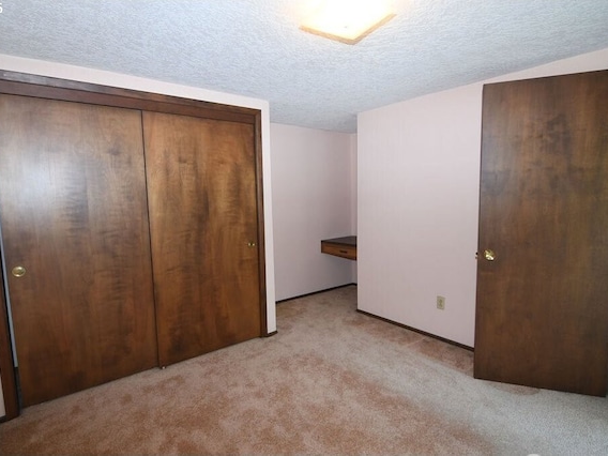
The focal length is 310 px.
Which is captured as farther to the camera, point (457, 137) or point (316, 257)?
point (316, 257)

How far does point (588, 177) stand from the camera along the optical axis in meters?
1.95

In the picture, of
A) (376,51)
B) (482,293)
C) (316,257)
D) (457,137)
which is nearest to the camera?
(376,51)

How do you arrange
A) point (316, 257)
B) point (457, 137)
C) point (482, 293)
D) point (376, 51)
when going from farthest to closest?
point (316, 257)
point (457, 137)
point (482, 293)
point (376, 51)

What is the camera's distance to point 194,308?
257 centimetres

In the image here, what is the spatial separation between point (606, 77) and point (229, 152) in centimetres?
256

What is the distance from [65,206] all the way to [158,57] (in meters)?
1.14

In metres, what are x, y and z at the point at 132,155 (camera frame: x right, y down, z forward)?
(-1.25, -0.52, 2.21)

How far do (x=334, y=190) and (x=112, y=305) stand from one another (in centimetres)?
310

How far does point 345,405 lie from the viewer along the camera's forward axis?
1991 millimetres

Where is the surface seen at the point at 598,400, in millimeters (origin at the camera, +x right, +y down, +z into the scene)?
(1876, 1102, 2031)

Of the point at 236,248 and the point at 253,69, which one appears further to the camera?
the point at 236,248

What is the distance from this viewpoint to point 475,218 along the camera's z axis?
2603mm

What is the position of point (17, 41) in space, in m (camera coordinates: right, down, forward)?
(-1.54, -1.00, 1.62)

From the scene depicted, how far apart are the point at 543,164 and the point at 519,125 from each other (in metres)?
0.29

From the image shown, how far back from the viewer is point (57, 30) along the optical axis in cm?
153

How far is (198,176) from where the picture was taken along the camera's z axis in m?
2.50

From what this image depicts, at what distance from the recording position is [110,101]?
2101mm

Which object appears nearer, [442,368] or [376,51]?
[376,51]

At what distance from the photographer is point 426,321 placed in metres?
3.00

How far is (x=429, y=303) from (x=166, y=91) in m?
2.90

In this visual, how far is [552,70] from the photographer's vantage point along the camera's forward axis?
220 centimetres

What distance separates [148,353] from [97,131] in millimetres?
1682
